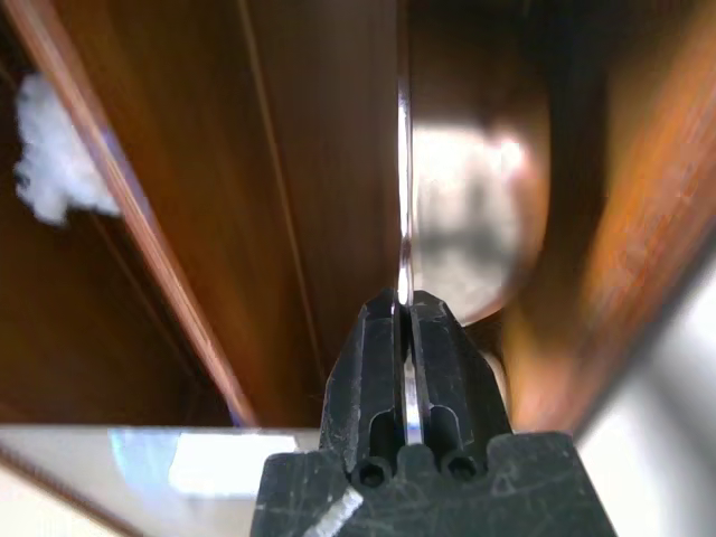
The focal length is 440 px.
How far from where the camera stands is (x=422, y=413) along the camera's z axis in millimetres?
74

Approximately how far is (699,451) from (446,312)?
0.090m

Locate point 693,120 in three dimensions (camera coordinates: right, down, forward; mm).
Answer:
(78, -34, 99)

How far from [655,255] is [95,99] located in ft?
0.550

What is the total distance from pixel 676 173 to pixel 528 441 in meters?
0.075

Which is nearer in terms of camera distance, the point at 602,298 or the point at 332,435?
the point at 332,435

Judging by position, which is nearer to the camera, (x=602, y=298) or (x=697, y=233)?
(x=697, y=233)

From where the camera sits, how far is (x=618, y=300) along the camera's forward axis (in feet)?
0.432

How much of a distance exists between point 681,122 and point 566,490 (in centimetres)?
9.5

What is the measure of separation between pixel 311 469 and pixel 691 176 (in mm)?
98

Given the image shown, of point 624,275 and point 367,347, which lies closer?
point 367,347

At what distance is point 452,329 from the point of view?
8.7cm

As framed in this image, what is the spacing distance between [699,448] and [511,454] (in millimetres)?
97

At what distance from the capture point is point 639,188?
120 mm

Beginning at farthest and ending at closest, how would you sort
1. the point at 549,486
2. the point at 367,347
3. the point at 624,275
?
the point at 624,275
the point at 367,347
the point at 549,486

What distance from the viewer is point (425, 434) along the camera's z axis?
0.073 meters

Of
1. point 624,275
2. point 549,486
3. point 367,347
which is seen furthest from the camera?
point 624,275

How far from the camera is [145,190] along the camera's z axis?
0.163 meters

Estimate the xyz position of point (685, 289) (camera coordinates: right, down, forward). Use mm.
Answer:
(89, 5, 116)

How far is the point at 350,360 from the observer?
8.5cm

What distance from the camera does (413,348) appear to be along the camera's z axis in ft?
0.287

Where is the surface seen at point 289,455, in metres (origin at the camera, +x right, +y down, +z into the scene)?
(-0.009, 0.027, 0.064)

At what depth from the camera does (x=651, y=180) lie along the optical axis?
0.352 feet
